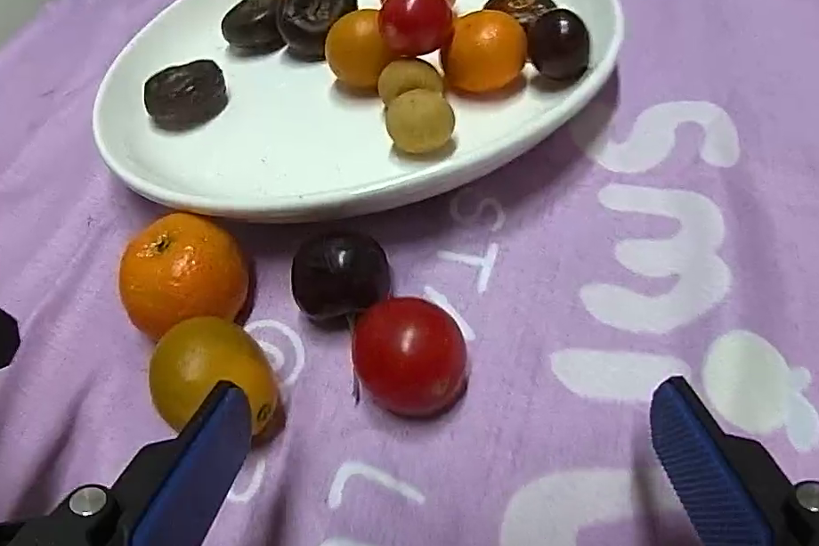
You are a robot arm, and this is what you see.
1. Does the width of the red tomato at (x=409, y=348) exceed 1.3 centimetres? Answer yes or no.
Yes
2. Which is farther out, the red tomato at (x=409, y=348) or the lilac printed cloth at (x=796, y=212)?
The lilac printed cloth
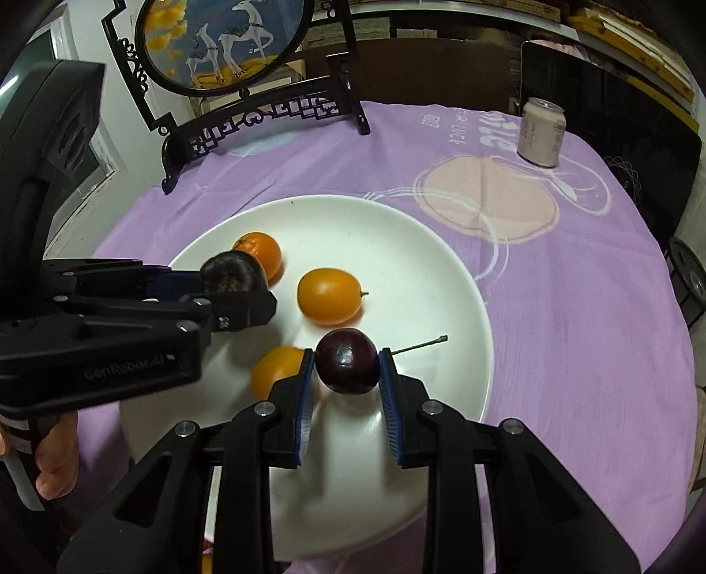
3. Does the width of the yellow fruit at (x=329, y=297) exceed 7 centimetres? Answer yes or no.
No
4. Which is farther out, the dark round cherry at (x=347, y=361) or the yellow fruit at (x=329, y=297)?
The yellow fruit
